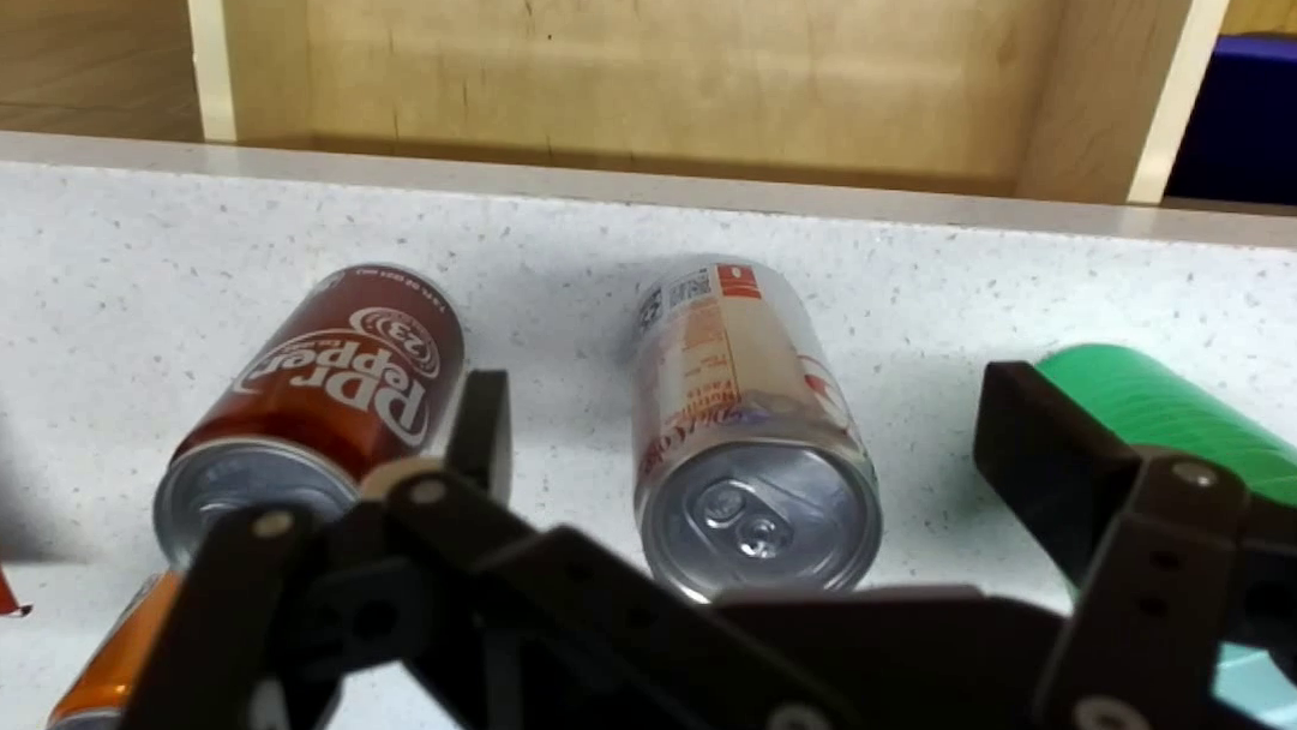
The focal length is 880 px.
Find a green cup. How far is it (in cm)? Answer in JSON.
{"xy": [1193, 420], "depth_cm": 24.6}
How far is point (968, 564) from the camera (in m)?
0.331
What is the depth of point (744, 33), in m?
0.401
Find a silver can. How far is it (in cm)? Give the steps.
Position in the image: (748, 408)
Endpoints: (631, 432), (851, 416)
Span in the image = sqrt((851 - 631)^2 + (432 - 416)^2) = 221 px
True span ≈ 5.5 cm
Distance from the camera = focal length * true span / span in the image = 880 * 5.5 / 221 = 21.9 cm
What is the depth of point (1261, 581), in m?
0.112
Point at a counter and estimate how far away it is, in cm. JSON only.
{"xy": [536, 274], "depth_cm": 28.9}
